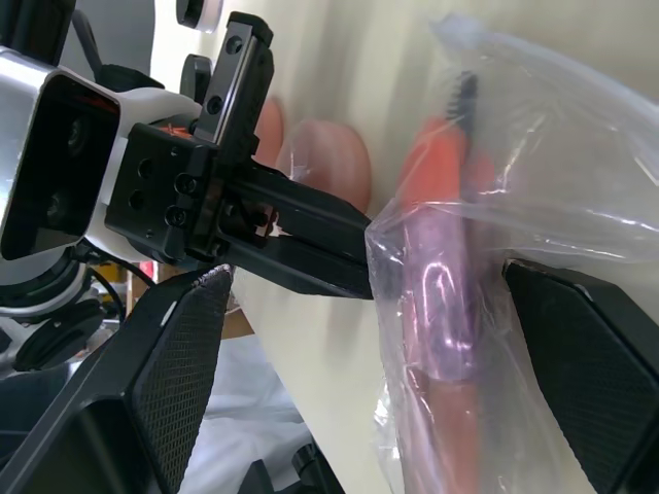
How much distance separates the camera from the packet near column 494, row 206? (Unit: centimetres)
approx. 9.2 cm
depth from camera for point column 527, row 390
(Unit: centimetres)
approx. 8.8 cm
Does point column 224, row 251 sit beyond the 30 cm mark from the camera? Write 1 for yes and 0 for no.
0
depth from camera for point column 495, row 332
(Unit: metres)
approx. 0.093 m
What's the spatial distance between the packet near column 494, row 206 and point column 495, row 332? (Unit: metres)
approx. 0.029 m
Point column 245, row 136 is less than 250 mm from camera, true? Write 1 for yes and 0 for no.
1
